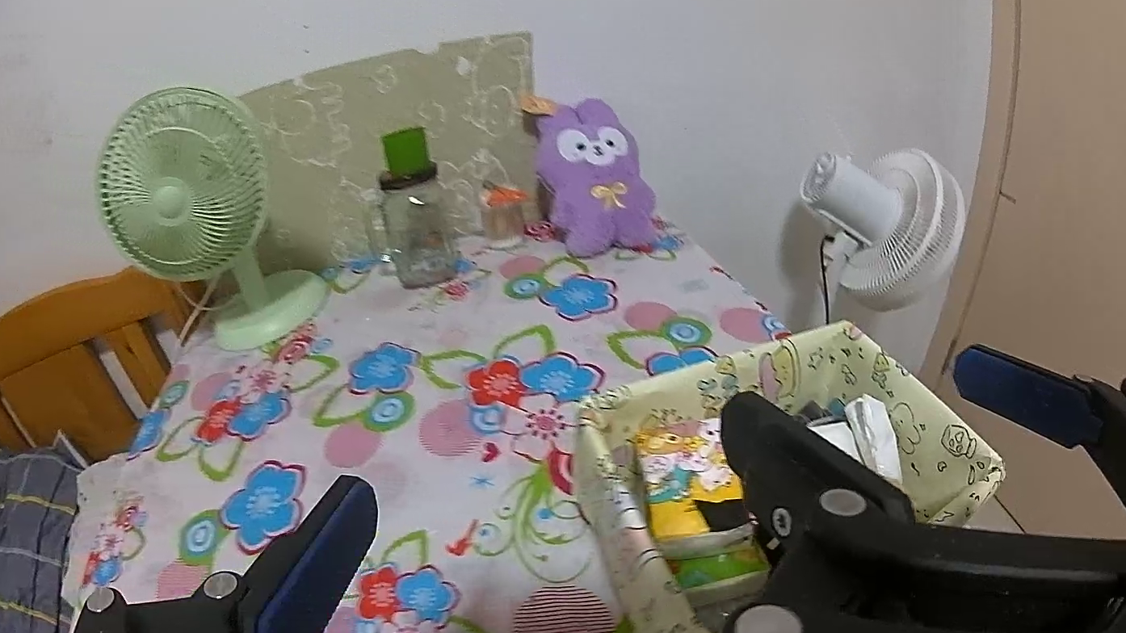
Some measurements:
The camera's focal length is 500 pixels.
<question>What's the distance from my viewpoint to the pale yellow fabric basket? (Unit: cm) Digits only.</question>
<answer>21.4</answer>
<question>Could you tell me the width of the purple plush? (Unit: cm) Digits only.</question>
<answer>11.6</answer>
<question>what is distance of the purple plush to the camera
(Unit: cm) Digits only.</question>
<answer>58.7</answer>
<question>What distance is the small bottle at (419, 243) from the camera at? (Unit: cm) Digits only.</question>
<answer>54.8</answer>
